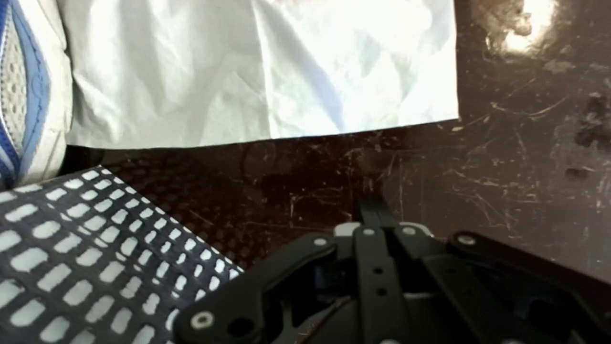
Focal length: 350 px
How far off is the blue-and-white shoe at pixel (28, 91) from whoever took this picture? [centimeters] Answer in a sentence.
From the viewpoint of this photo, the blue-and-white shoe at pixel (28, 91) is 15.0 centimeters away.
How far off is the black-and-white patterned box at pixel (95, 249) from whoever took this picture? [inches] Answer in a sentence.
Seen from the camera, the black-and-white patterned box at pixel (95, 249) lies at a depth of 5.0 inches.
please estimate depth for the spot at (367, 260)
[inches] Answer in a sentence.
The spot at (367, 260) has a depth from the camera of 4.0 inches.
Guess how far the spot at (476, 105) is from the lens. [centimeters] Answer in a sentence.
Looking through the camera, the spot at (476, 105) is about 18.8 centimeters away.
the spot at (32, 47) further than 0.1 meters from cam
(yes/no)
yes
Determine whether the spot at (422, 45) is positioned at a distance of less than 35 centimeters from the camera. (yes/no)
yes
